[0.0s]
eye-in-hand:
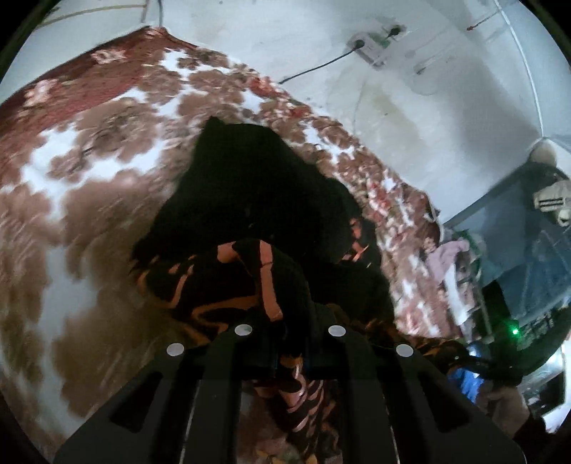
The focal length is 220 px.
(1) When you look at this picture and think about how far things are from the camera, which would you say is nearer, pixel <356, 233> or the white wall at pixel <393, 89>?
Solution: pixel <356, 233>
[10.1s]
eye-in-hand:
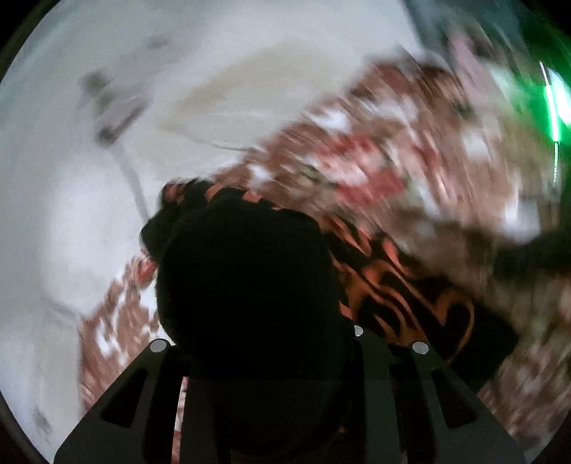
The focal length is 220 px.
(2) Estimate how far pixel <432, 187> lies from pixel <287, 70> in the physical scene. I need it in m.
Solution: about 0.546 metres
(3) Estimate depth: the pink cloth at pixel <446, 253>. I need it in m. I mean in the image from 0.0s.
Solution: about 1.056 metres
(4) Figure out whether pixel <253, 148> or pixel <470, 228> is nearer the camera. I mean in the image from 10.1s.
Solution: pixel <470, 228>
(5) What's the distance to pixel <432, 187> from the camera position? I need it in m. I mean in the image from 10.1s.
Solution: about 0.333 metres
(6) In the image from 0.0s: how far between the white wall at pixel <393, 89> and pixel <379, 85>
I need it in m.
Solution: about 0.068 metres
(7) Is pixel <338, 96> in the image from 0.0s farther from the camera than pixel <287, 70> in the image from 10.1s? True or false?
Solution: true
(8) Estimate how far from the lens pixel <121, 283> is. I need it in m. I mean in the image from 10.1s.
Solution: about 0.601 metres
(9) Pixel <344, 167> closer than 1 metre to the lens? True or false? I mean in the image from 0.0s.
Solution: true
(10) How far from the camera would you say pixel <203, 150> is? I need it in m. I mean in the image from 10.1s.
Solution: about 0.591 metres
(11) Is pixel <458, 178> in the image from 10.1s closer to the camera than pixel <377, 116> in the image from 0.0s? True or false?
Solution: true
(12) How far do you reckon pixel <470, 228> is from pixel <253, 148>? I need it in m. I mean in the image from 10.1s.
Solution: about 0.579 metres
